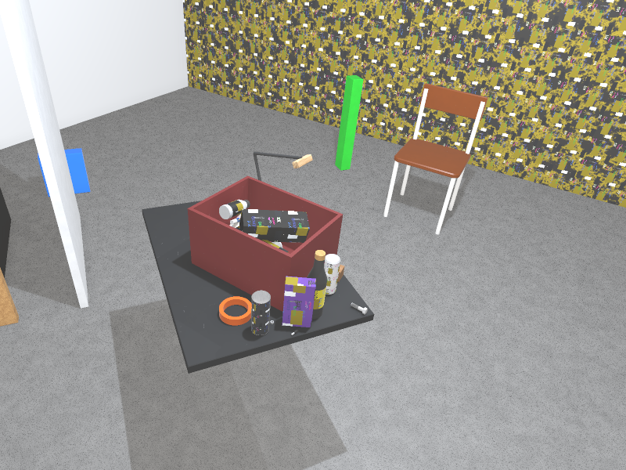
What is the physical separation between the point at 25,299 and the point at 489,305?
2446 mm

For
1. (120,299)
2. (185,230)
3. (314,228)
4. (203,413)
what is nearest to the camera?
(314,228)

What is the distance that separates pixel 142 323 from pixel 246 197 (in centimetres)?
97.8

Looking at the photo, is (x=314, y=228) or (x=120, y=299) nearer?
(x=314, y=228)

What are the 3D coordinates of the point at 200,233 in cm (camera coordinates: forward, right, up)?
(146.1, -36.0, 0.6)

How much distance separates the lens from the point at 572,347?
7.706 ft

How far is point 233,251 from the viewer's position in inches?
55.60

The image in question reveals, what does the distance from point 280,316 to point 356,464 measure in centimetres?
75.9

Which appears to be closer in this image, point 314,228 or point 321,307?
point 321,307

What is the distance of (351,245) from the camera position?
9.561ft

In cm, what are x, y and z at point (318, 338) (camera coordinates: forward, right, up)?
(224.0, 2.9, -51.0)

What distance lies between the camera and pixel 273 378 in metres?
2.02

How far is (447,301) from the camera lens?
2551mm

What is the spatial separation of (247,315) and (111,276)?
4.718 feet

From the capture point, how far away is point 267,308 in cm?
127.0

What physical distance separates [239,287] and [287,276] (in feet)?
0.76

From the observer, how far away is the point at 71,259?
209.2cm

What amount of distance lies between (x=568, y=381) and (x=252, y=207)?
67.28 inches

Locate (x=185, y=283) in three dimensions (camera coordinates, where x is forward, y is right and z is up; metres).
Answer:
(1.477, -0.413, -0.159)

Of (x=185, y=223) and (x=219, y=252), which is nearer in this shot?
(x=219, y=252)

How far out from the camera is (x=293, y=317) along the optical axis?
134.6 cm

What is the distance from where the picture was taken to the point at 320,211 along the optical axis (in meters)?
1.53

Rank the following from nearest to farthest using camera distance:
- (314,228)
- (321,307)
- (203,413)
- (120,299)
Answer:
(321,307) < (314,228) < (203,413) < (120,299)
